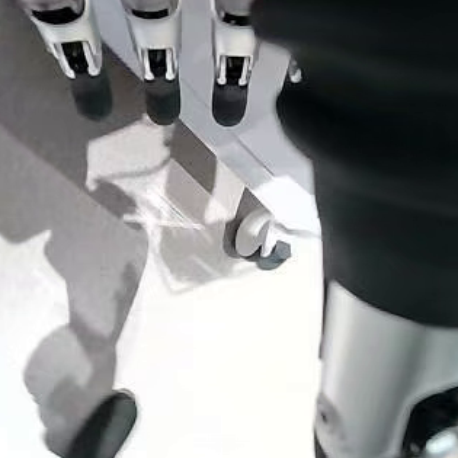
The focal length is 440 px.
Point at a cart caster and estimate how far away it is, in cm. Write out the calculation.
Location: (259, 242)
Edge pixels: (243, 218), (276, 267)
Size in pixels = √((276 - 243)² + (267 - 218)²) = 59 px
Physical size ≈ 10.1 cm
Distance from the camera = focal length · physical size / size in pixels = 440 · 10.1 / 59 = 75.3 cm
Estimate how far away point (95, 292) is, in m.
0.700
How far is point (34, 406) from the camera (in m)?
0.651
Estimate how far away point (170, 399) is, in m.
0.750
